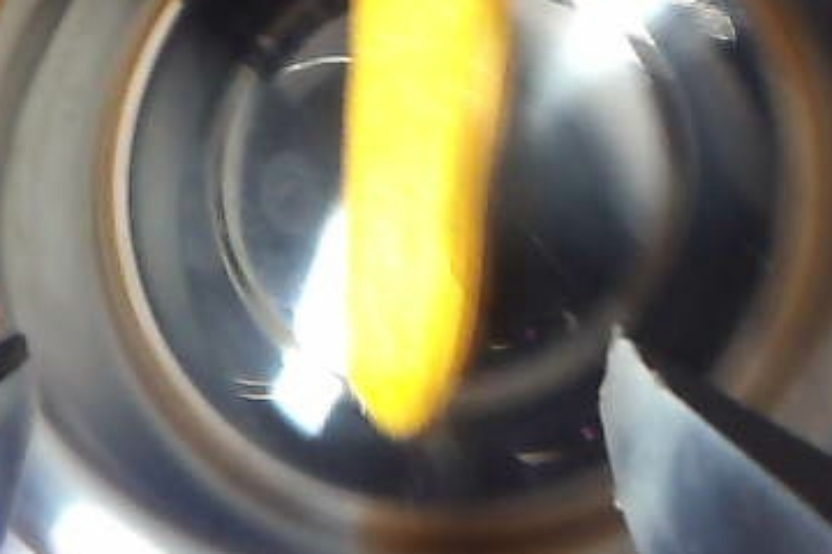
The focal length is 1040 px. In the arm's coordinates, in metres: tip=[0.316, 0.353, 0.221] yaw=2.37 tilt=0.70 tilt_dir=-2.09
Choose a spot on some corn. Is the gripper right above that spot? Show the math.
Corn: pixel (424, 165)
Going straight down, the gripper lands at: (446, 438)
Offset right in the image ≈ 0.004 m
Offset up in the image ≈ 0.057 m
Image right, in the arm's axes = (cos(yaw), sin(yaw)) = (cos(2.37), sin(2.37)) = (-0.717, 0.697)
Image up, in the arm's axes = (-sin(yaw), cos(yaw)) = (-0.697, -0.717)
Move = offset right * image right + offset up * image up = 0.004 * (-0.717, 0.697) + 0.057 * (-0.697, -0.717) = (-0.043, -0.038) m
Goal = tip + move = (0.316, 0.353) + (-0.043, -0.038) = (0.273, 0.315) m
Distance to move = sqrt((-0.043)^2 + (-0.038)^2) = 0.057 m
Lined up (within 0.02 m)? 0.057 >= 0.02, so no
